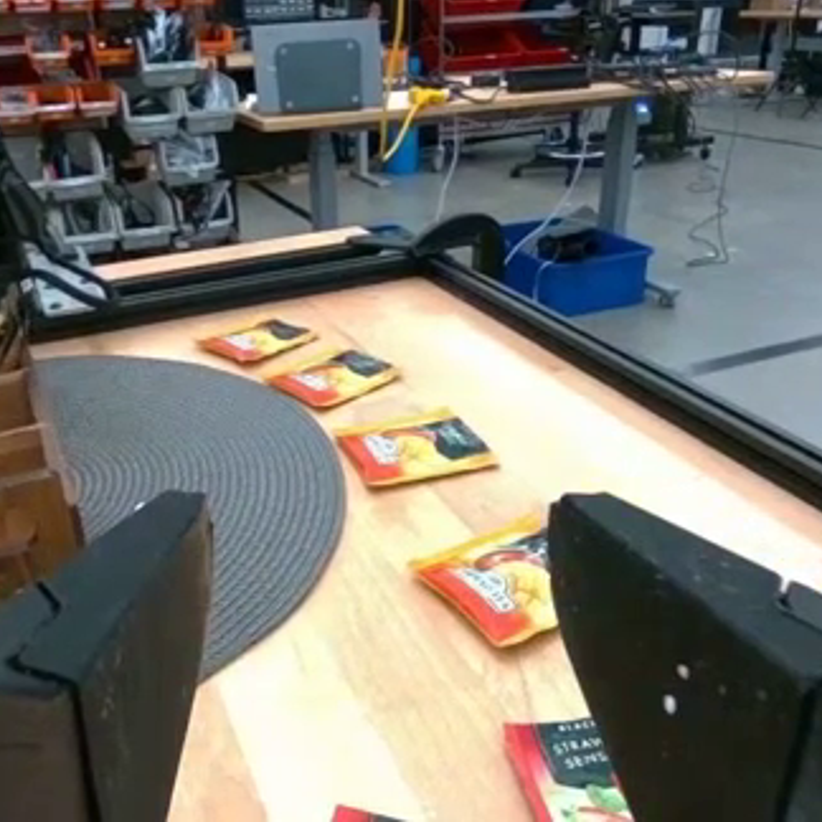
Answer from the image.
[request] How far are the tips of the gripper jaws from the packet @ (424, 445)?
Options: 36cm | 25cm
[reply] 36cm
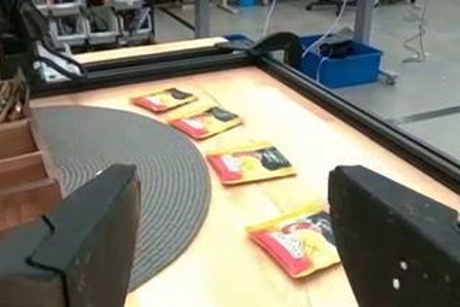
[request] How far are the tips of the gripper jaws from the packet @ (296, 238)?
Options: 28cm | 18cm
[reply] 28cm
